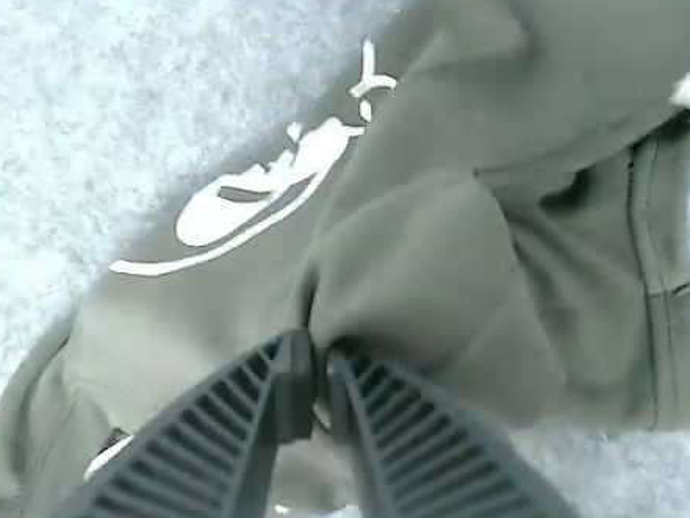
For this image, determine the depth of the spot at pixel x=539, y=77. Give it in inches. Write numbers in words. -> Eight inches
For this image, determine the depth of the spot at pixel x=589, y=207. Give it in inches. Write numbers in words. -> Nine inches
For this image, determine the depth of the spot at pixel x=129, y=27. Give it in inches. Write numbers in words. -> Ten inches
For this image, determine the depth of the spot at pixel x=104, y=398. Give it in inches. Write numbers in words. -> Nine inches
For this image, determine the depth of the spot at pixel x=681, y=169. Give it in inches. Write numbers in words. -> Nine inches
For this image, determine the depth of the spot at pixel x=337, y=379. Give it in inches. Write numbers in words. -> Five inches
